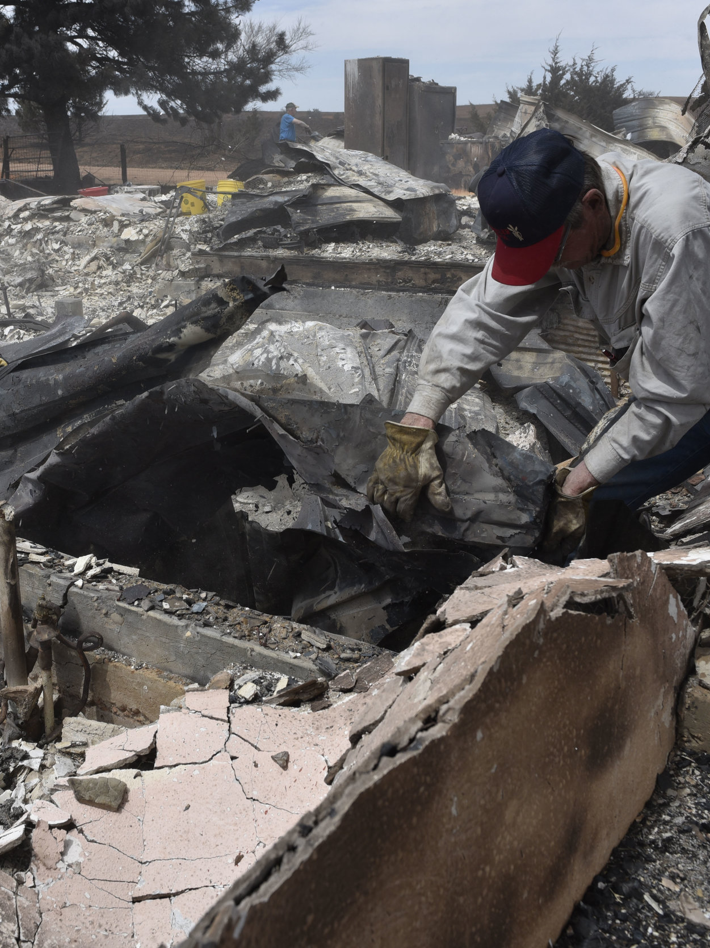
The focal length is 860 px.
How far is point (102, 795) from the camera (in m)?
2.125
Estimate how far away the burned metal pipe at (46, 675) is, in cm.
299.4
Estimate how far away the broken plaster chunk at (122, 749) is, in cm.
230.3
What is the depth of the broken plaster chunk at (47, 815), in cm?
215.8
